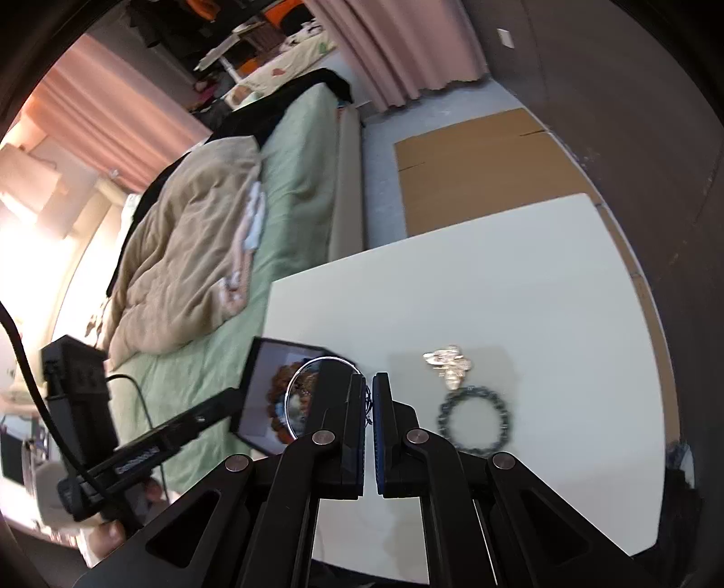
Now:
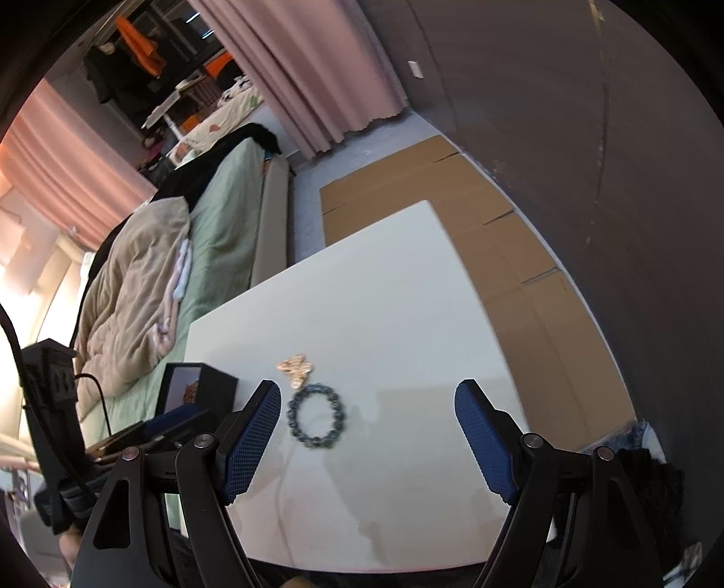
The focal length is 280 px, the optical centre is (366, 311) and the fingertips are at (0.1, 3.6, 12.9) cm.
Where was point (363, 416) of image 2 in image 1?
[533, 429]
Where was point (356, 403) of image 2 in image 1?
[523, 414]
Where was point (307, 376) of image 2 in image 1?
[465, 375]
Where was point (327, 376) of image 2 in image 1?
[490, 379]
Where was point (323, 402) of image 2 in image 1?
[486, 409]
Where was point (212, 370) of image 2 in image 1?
[330, 354]
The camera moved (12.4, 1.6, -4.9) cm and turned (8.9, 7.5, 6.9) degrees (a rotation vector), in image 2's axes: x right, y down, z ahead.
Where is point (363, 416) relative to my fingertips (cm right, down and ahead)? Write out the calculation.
Match in image 1: (533, 429)
Lens distortion: too large to triangulate
Depth: about 23.0 cm
Right of the camera: about -0.3 cm
Down from the camera: about 9.1 cm
From the fingertips = (right, down, depth) - fingertips = (-0.3, 9.1, 23.0) - (0.1, 3.6, 12.9) = (-0.4, 5.5, 10.1) cm
Would closing now pinch that exact spot? no
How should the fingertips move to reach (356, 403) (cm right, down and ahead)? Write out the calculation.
Match in image 1: (523, 414)
Lens distortion: too large to triangulate
Depth: about 23.9 cm
Right of the camera: about -0.8 cm
Down from the camera: about 8.2 cm
From the fingertips = (right, down, depth) - fingertips = (-0.8, 8.2, 23.9) - (0.1, 3.6, 12.9) = (-0.9, 4.6, 11.0) cm
Would closing now pinch that exact spot? no
